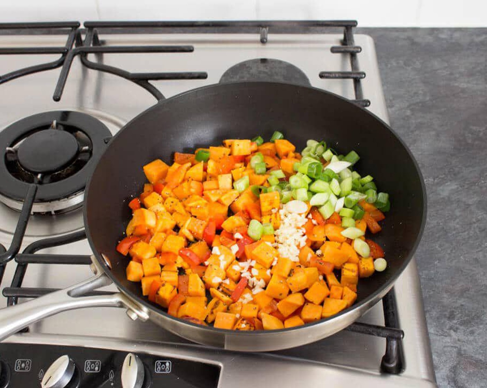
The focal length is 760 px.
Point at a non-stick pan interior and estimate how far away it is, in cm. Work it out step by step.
Location: (252, 121)
Endpoints: (101, 158), (415, 163)
Span in pixels = sqrt((415 - 101)^2 + (163 - 158)^2) = 314 px
Actual span: about 28.9 cm
Distance = focal length * actual span / span in pixels = 760 * 28.9 / 314 = 69.9 cm
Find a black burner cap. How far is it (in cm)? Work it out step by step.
Location: (47, 151)
Endpoints: (18, 158), (77, 143)
Span in pixels = sqrt((77 - 18)^2 + (158 - 143)^2) = 61 px
Actual span: about 5.6 cm
Distance = focal length * actual span / span in pixels = 760 * 5.6 / 61 = 69.8 cm
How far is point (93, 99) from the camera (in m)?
0.782
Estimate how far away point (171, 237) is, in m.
0.663
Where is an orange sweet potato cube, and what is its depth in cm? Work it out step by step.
Location: (192, 311)
Endpoints: (177, 310), (206, 312)
Span in pixels = sqrt((206 - 177)^2 + (312 - 310)^2) = 29 px
Actual span: about 2.3 cm
Distance = focal length * actual span / span in pixels = 760 * 2.3 / 29 = 60.3 cm
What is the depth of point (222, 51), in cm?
83.5
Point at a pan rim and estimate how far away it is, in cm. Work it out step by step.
Location: (287, 330)
Endpoints: (83, 215), (426, 218)
Span in pixels = sqrt((426 - 83)^2 + (218 - 215)^2) = 343 px
Actual span: about 25.2 cm
Distance = focal length * actual span / span in pixels = 760 * 25.2 / 343 = 55.8 cm
